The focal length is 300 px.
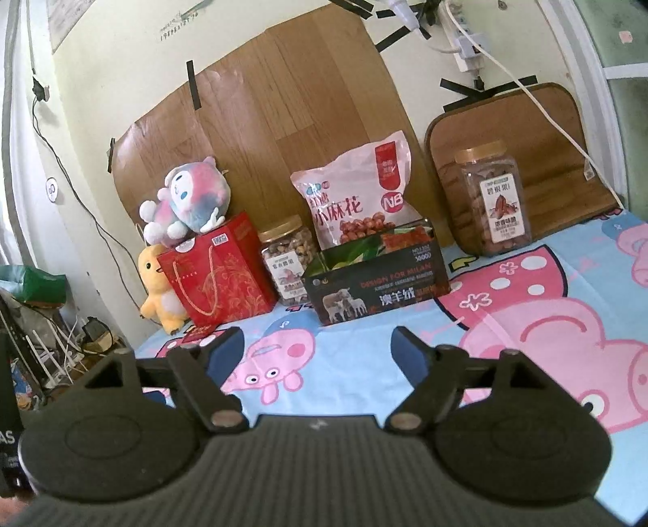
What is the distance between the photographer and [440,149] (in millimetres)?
508

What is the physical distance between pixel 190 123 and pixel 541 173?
76.4 centimetres

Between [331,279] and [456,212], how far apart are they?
303 mm

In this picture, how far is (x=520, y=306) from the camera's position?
0.288 m

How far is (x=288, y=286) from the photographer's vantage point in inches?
22.11

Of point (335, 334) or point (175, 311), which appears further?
point (175, 311)

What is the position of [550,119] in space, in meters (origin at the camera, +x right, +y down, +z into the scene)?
(0.376, -0.224, 0.334)

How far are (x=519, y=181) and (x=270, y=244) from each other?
0.435 m

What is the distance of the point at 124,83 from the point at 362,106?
0.630 meters

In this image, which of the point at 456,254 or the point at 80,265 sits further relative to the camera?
the point at 80,265

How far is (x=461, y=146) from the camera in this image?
490 millimetres

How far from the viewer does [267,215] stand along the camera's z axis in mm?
647

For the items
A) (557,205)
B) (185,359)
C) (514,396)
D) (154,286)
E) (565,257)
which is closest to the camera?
(514,396)

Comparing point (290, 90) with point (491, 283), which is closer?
point (491, 283)

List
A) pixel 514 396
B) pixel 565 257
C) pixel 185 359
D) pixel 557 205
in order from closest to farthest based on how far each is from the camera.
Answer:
pixel 514 396 → pixel 185 359 → pixel 565 257 → pixel 557 205

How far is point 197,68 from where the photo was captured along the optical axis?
544 mm

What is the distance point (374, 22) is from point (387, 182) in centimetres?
32.8

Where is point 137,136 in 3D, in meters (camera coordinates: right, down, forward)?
(-0.461, -0.320, 0.637)

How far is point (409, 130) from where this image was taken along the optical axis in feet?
1.703

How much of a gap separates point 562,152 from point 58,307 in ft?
4.598

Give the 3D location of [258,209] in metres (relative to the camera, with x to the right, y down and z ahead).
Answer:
(-0.125, -0.110, 0.648)

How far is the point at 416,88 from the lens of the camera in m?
0.484

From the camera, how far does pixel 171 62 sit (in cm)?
54.7
